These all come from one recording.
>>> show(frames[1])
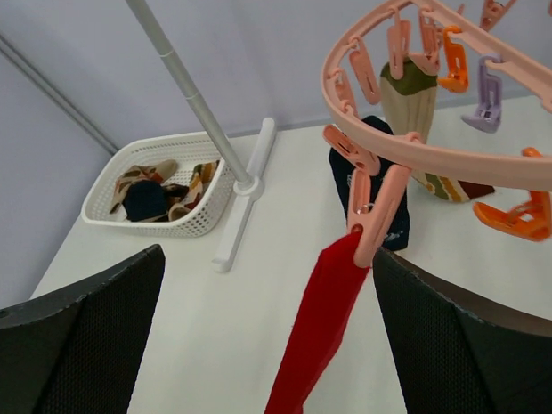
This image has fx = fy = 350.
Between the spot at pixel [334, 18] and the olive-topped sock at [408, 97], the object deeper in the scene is the spot at pixel [334, 18].
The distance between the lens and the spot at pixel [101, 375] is 93 mm.
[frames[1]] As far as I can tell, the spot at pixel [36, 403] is 71 mm from the camera.
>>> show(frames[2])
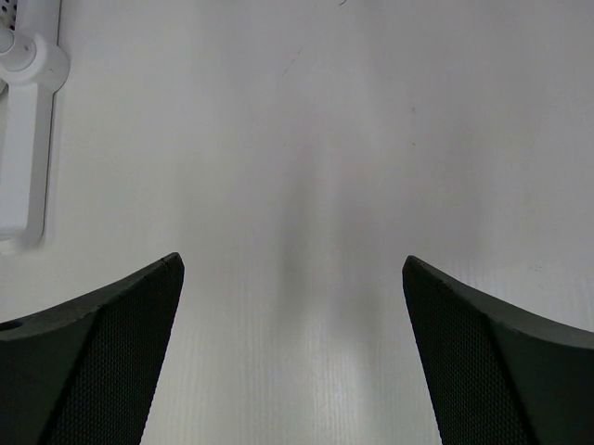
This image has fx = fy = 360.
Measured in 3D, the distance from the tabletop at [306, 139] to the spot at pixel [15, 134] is 270 mm.
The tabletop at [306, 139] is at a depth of 296 mm.
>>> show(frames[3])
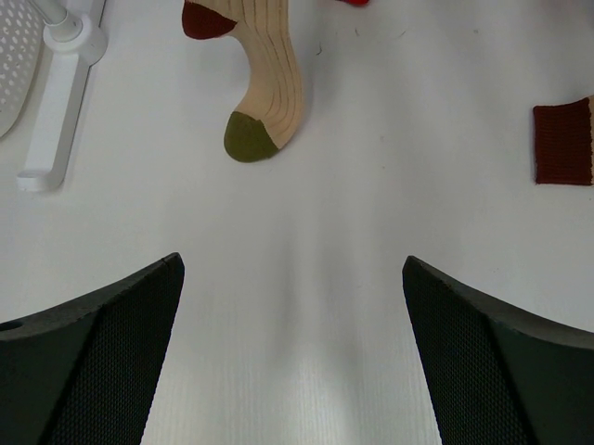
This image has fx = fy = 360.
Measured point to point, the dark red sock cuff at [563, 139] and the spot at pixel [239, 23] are 275 mm apart.
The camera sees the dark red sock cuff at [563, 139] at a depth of 298 mm.
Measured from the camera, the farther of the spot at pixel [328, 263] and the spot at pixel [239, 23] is the spot at pixel [328, 263].
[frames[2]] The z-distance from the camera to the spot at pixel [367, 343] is 260 mm.
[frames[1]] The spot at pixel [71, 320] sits 80 mm from the camera.
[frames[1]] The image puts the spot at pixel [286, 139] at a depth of 768 mm.
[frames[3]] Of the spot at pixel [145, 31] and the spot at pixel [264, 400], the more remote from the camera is the spot at pixel [145, 31].
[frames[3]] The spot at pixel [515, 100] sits 320 mm from the camera.
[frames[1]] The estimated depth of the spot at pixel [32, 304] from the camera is 83 mm.
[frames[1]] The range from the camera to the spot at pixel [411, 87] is 380 mm.
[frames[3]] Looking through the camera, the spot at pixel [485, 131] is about 316 mm away.
